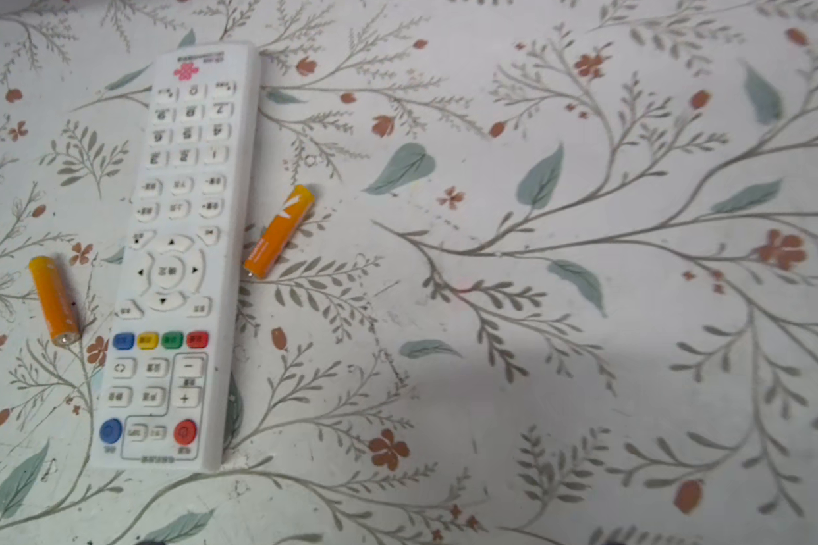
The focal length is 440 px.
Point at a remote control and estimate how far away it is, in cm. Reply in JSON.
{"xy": [170, 353], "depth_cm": 17.7}
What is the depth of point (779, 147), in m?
0.18
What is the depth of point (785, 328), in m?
0.16
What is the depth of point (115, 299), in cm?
19.2
